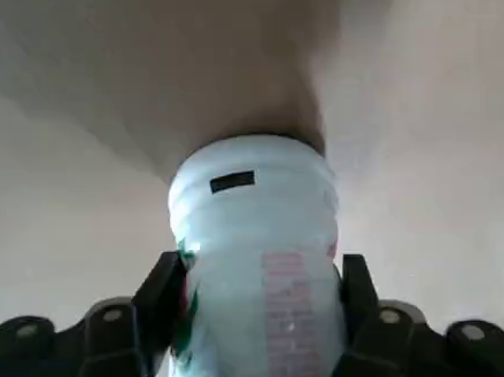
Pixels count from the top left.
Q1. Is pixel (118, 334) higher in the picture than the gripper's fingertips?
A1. No

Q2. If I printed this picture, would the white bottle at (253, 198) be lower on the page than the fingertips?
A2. No

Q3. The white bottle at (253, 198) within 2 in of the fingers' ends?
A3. Yes

